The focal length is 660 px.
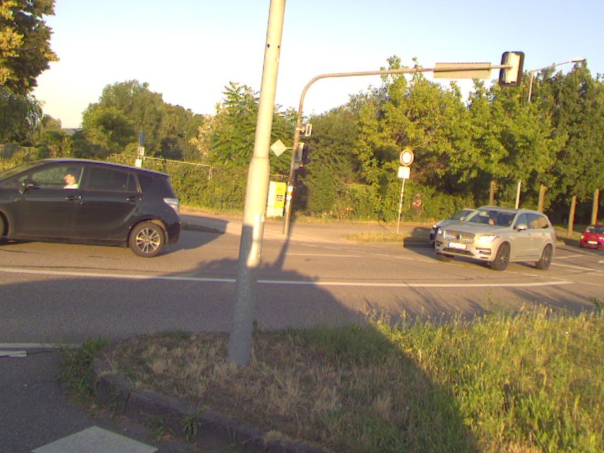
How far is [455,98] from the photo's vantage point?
109 ft

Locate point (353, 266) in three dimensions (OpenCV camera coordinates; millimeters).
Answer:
(1191, 872, 15357)

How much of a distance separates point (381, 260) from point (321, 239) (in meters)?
5.78

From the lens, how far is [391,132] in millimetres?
33056

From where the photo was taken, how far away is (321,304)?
9.19 m

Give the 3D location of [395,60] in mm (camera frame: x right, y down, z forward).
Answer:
(4733, -8041, 32928)

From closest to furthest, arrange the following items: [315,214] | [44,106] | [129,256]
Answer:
[129,256]
[315,214]
[44,106]

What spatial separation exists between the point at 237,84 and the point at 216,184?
5347 millimetres

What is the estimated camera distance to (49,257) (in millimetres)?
10511

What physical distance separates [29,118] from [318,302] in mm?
46223

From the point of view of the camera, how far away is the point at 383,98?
37.5m

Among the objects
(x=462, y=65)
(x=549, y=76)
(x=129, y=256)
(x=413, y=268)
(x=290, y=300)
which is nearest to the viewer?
(x=290, y=300)

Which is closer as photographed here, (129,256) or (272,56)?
(272,56)

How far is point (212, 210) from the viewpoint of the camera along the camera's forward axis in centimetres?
2687

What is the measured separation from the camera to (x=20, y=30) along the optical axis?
69.3ft

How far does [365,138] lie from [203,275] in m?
24.0

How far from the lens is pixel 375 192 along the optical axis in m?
35.2

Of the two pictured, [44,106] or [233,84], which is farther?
[44,106]

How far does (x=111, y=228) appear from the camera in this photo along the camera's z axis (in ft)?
37.9

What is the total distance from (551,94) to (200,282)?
36067 mm

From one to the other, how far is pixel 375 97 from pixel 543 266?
18.4m

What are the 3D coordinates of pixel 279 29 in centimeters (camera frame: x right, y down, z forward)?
(-17, -138, 472)

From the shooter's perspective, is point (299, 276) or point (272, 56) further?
point (299, 276)
